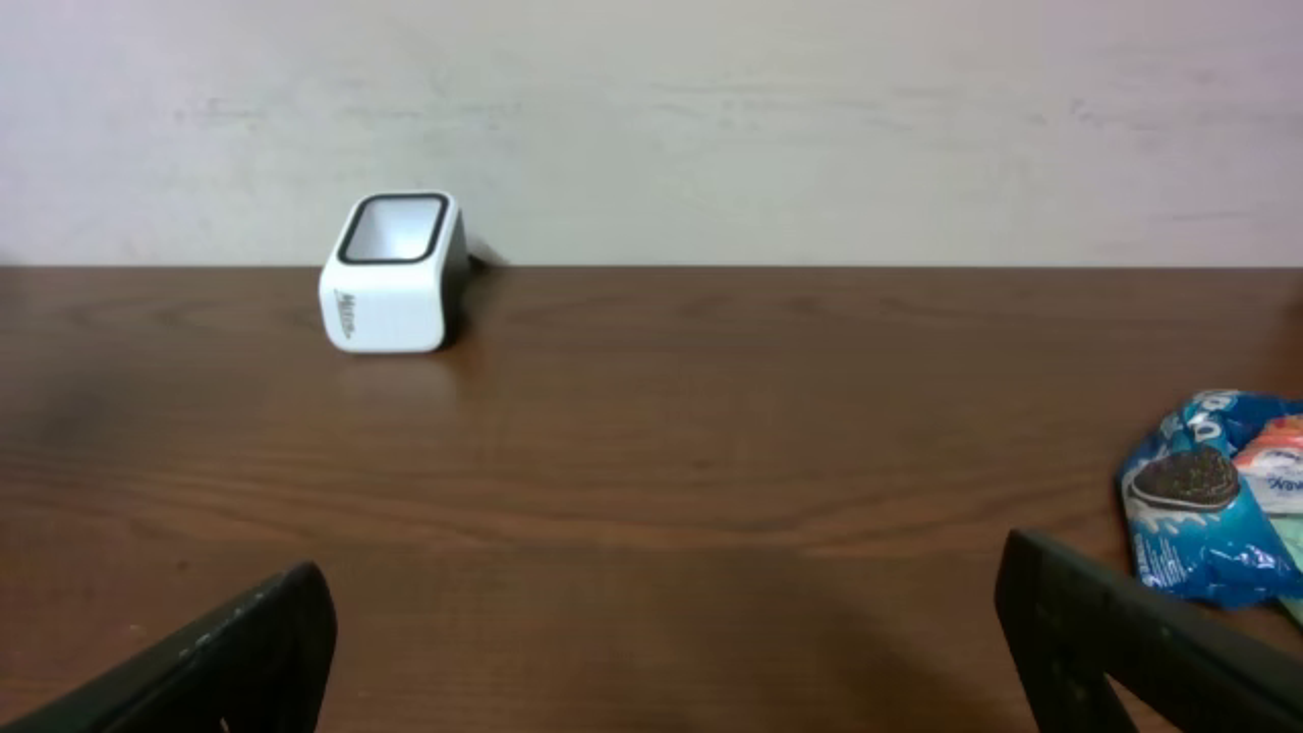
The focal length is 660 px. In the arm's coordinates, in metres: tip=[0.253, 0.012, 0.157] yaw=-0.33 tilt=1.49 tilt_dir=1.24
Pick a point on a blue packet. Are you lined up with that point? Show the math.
Blue packet: pixel (1210, 552)
Where the gripper would land, going straight down: below the picture
Gap right in the picture ≈ 0.237 m
Gap up in the picture ≈ 0.140 m
Picture right, in the arm's axes = (cos(yaw), sin(yaw)) = (cos(-0.33), sin(-0.33)) = (0.946, -0.324)
Picture up, in the arm's axes = (-sin(yaw), cos(yaw)) = (0.324, 0.946)
Move = gap right × picture right + gap up × picture up = 0.237 × (0.946, -0.324) + 0.140 × (0.324, 0.946) = (0.270, 0.056) m
New position = tip + move = (0.253, 0.012) + (0.270, 0.056) = (0.523, 0.068) m
Length of the move = √(0.270² + 0.056²) = 0.276 m
Lined up (within 0.02 m)? 0.276 ≥ 0.02, so no
